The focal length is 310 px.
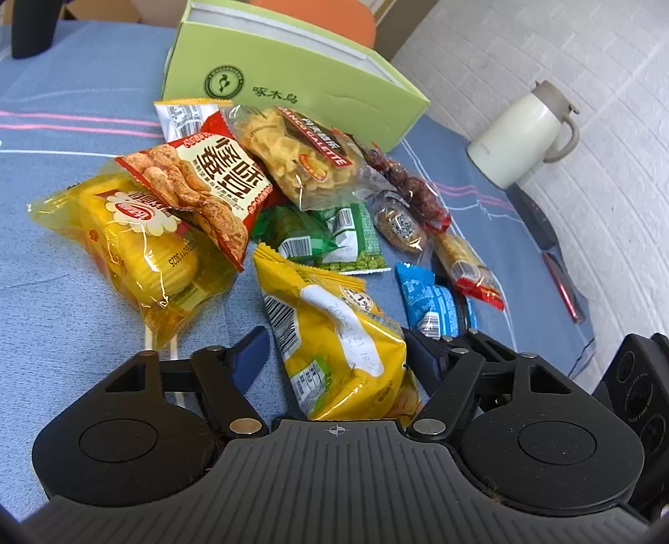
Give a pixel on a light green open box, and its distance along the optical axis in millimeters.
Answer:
(292,79), 234 millimeters

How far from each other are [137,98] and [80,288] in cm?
19.6

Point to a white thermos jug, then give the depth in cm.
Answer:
(522,134), 51.3 cm

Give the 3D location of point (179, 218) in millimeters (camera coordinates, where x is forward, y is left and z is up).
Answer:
(130, 75, 21)

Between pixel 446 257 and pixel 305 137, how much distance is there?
0.508 ft

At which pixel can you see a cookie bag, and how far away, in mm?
[301,154], 190 mm

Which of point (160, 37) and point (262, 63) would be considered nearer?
point (262, 63)

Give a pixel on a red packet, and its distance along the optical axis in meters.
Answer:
(200, 188), 0.144 meters

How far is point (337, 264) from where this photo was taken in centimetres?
21.6

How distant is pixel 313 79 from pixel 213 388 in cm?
25.8

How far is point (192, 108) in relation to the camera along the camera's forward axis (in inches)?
7.28

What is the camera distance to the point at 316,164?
19.2 cm

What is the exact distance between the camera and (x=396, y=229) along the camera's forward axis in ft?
0.849

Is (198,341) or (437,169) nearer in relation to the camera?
(198,341)

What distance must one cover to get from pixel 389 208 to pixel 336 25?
0.661 m

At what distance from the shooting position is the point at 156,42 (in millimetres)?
281

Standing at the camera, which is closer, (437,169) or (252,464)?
(252,464)

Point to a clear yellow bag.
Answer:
[138, 247]

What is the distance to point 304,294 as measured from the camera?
0.130 meters

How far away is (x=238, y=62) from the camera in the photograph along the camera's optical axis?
204mm

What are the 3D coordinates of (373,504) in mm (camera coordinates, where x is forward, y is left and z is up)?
(39, -5, -39)

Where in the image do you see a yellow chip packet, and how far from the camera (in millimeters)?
(334, 334), 127 millimeters

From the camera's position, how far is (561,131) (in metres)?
0.513
